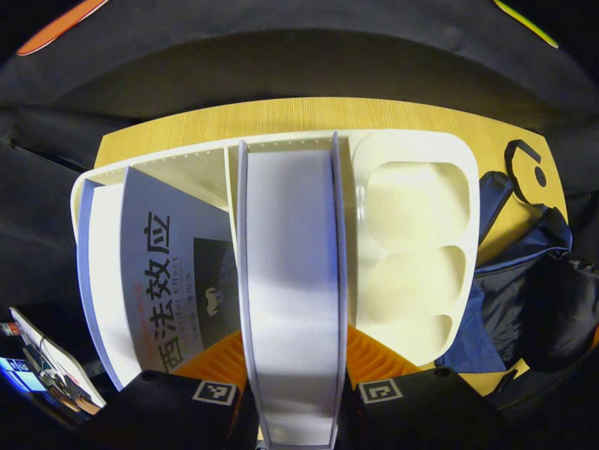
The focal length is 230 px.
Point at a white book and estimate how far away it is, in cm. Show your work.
Position in the image: (289, 267)
Edges: (241, 295), (345, 292)
Size in the image = √((345 − 241)² + (295 − 292)²) = 104 px
Physical size ≈ 4.2 cm
Depth = focal length × physical size / size in the image = 230 × 4.2 / 104 = 9.3 cm
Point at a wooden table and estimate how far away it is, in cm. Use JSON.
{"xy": [286, 115], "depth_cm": 30.5}
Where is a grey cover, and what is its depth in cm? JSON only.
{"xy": [161, 275], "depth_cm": 9.7}
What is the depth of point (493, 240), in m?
0.276
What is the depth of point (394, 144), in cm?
12.4
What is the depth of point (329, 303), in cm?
8.7
